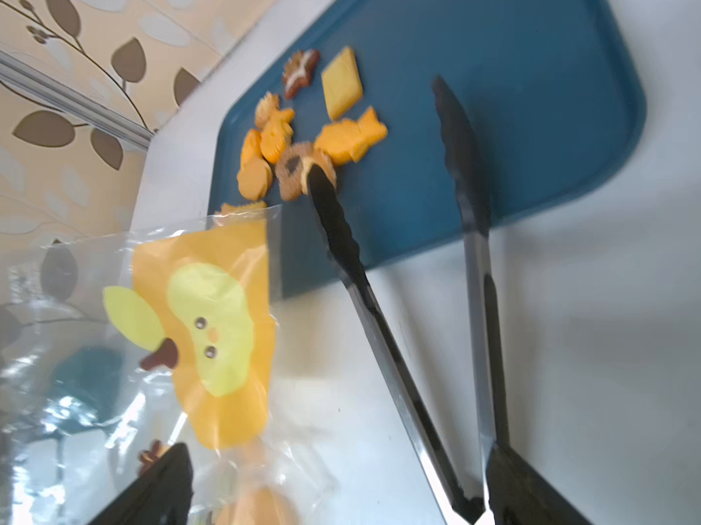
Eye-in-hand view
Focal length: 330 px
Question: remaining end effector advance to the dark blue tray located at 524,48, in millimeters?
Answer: The dark blue tray located at 524,48: 155 millimeters.

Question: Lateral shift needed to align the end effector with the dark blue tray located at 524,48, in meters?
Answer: It's 0.10 meters to the right.

